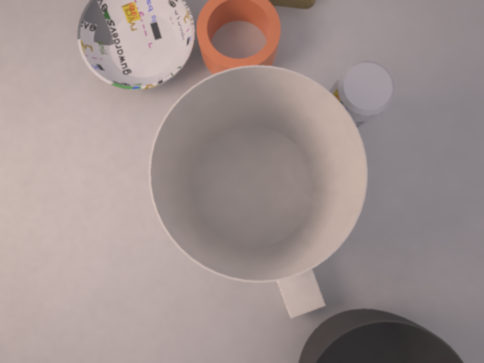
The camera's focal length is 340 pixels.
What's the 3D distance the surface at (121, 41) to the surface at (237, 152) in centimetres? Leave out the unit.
21
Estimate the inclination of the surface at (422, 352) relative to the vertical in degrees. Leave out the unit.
18
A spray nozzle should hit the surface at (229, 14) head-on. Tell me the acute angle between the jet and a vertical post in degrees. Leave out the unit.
90
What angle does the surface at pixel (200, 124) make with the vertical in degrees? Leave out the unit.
5
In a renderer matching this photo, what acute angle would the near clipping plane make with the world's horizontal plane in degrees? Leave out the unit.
6
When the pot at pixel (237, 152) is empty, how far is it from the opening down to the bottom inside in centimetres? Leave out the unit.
15
